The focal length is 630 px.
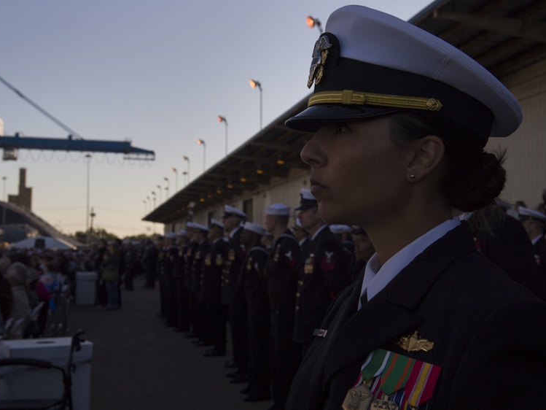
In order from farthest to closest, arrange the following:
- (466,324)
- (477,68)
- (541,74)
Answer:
(541,74), (477,68), (466,324)

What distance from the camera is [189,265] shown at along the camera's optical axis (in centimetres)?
1315

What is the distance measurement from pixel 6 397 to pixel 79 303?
53.5 ft

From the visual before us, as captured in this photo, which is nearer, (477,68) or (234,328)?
(477,68)

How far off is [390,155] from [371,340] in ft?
1.35

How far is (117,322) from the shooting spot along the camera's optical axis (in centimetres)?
1630

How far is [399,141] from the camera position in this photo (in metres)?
1.40

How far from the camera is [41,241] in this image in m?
34.6

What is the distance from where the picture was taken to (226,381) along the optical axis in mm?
8868

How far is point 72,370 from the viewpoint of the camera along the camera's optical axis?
553cm

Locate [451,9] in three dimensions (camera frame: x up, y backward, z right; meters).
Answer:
(3.03, -9.70, 2.77)

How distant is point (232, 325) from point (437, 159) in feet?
26.6

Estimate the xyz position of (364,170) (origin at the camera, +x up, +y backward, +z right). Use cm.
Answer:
(8, -142, 21)

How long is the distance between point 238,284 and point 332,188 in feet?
25.3

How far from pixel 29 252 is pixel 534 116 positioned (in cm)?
1741

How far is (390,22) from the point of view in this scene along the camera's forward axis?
57.3 inches

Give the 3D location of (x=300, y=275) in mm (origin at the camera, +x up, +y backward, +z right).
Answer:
(-717, -6447, 283)

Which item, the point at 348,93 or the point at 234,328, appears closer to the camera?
the point at 348,93

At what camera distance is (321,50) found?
157 cm

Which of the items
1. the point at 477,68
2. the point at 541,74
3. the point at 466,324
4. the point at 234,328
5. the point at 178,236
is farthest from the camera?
the point at 178,236

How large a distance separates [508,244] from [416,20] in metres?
7.19

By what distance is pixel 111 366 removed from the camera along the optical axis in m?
10.1
